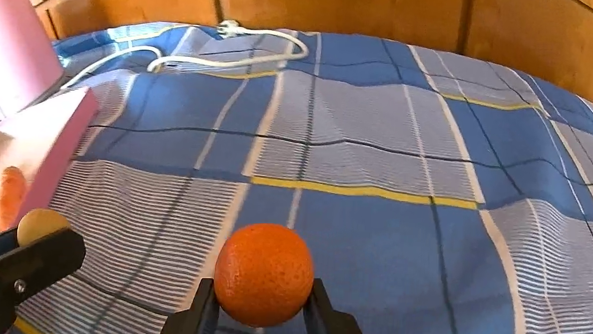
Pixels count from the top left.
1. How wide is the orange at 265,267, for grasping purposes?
It's about 3.5 cm across.
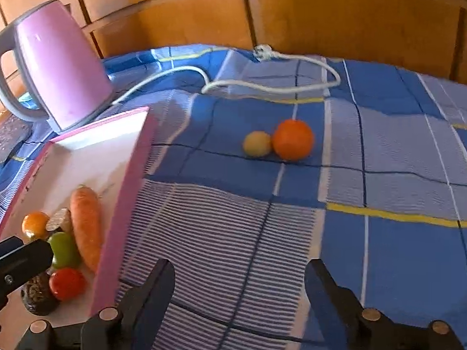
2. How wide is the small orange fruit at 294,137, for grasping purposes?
It's about 3.8 cm across.
